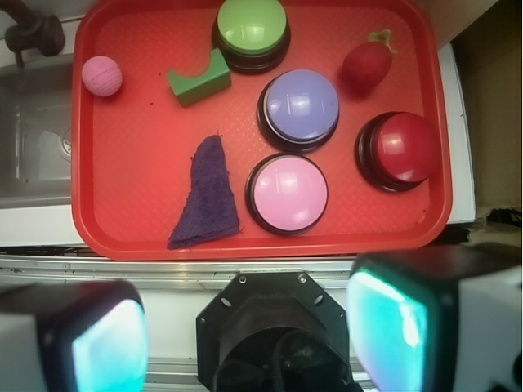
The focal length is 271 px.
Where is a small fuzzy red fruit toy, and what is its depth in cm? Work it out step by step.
Pixel: (365, 65)
Opposite edges: (346, 83), (388, 46)
Apparent size = √((388 − 346)² + (83 − 46)²) = 56 px
Real size ≈ 5.6 cm
Depth = focal length × real size ÷ apparent size = 271 × 5.6 ÷ 56 = 27.1 cm
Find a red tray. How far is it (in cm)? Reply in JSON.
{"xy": [139, 179], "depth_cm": 29.5}
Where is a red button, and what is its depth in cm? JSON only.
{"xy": [400, 149], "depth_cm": 26.2}
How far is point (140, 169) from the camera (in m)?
0.296
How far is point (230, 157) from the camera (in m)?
0.296
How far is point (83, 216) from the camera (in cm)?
28.3
